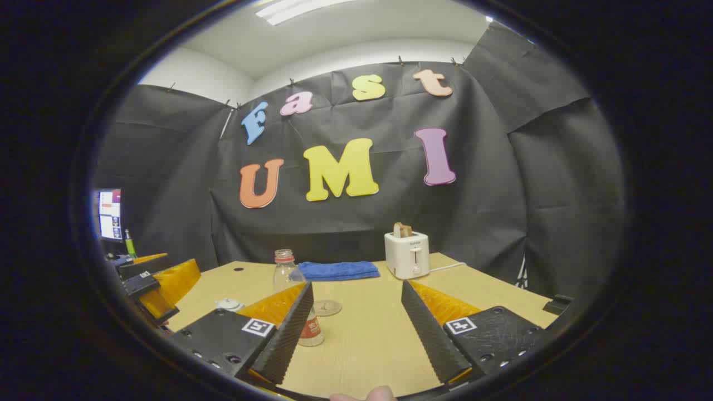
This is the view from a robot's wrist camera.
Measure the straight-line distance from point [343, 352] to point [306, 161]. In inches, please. 34.5 inches
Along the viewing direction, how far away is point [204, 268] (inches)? 30.7 inches
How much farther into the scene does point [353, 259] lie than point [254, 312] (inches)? 28.3 inches
